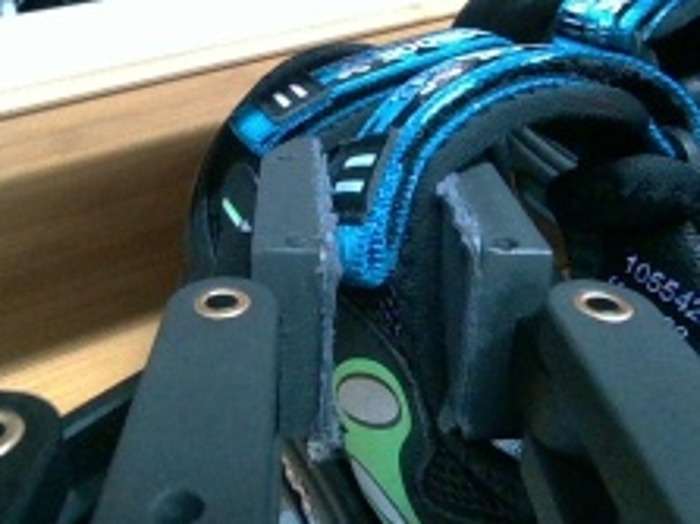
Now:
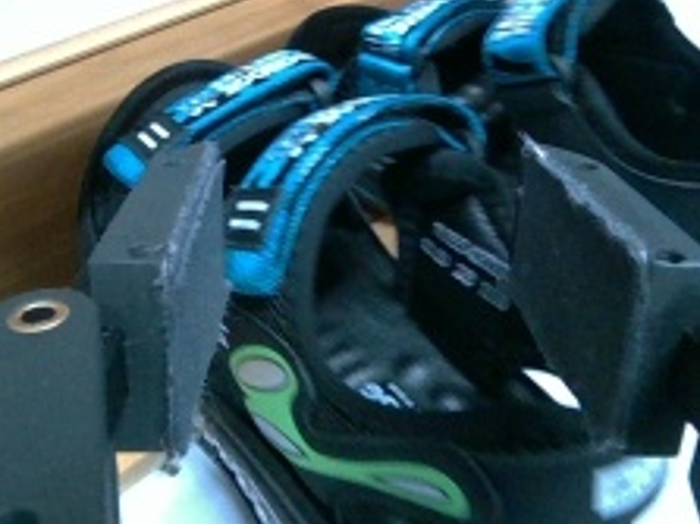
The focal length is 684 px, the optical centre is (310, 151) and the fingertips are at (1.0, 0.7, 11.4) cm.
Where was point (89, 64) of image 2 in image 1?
[215, 78]
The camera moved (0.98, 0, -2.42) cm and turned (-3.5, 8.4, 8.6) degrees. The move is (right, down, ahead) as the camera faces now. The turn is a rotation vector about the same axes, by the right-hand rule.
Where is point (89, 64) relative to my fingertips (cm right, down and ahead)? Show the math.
In image 1: (215, 78)
Lens distortion: small
With the camera's turn undone = (215, 78) rotated by (3.5, -8.4, -8.6) degrees = (95, 56)
Shift in y = 56 - 64 = -8 px, too small to triangulate
Depth: about 34.1 cm
Right of the camera = (x - centre x) * depth / focal length = (89 - 310) * 34.1 / 684 = -11.0 cm
Down from the camera = (y - centre y) * depth / focal length = (64 - 151) * 34.1 / 684 = -4.3 cm
From the fingertips = (right, down, depth) - fingertips = (-11.0, -4.3, 34.1) - (1.0, 0.7, 11.4) = (-12.0, -5.0, 22.7) cm
Between the fingers? no
